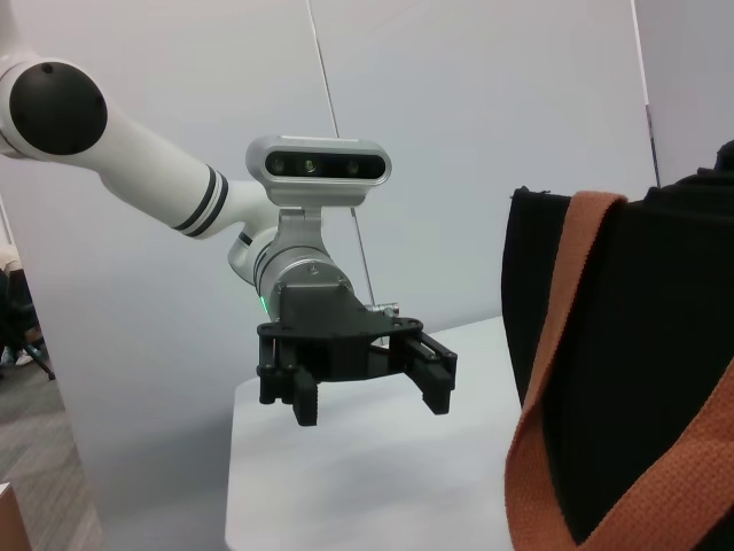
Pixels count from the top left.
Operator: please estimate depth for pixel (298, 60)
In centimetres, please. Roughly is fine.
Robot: 84 cm.
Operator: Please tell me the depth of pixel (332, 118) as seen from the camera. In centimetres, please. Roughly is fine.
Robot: 86 cm.
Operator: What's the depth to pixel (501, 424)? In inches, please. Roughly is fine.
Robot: 24 in.
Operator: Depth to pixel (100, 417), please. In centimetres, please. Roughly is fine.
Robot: 87 cm.
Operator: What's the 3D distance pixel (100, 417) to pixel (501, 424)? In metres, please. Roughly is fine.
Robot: 0.52 m.
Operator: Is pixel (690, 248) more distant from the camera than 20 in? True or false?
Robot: False.
